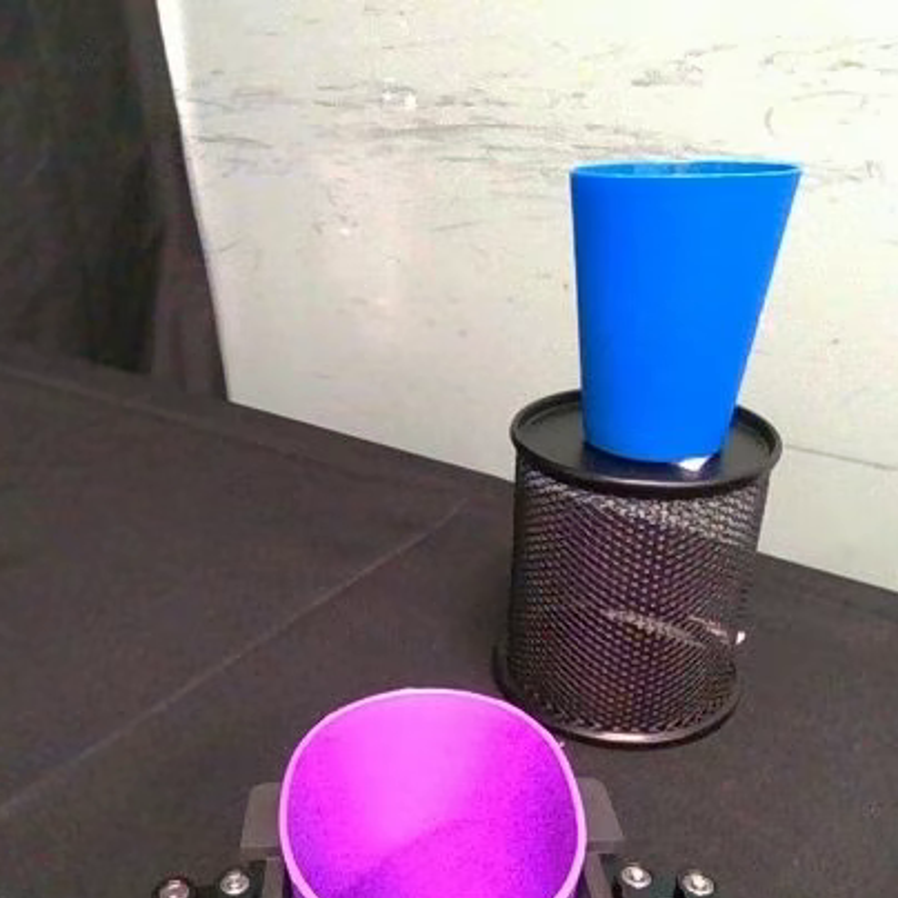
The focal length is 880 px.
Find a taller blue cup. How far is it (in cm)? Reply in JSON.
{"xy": [679, 238], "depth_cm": 23.1}
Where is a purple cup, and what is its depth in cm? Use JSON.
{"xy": [432, 801], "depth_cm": 18.1}
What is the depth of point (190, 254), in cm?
100.4
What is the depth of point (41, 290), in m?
0.893
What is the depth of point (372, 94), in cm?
78.7
